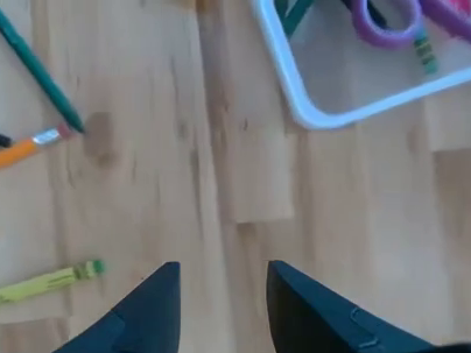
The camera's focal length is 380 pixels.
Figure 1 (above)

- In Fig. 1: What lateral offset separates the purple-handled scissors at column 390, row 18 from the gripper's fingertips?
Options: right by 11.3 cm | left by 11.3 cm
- right by 11.3 cm
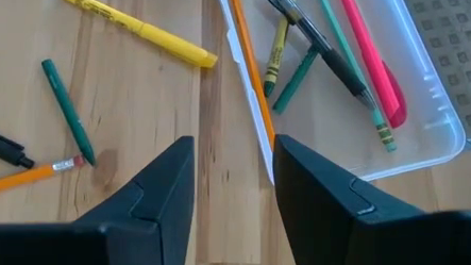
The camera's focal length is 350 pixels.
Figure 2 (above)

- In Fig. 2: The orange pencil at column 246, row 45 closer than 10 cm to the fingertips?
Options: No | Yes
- No
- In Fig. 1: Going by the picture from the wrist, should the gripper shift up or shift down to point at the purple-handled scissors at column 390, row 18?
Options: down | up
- up
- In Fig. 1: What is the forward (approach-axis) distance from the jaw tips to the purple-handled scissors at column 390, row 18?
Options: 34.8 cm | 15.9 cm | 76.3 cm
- 15.9 cm
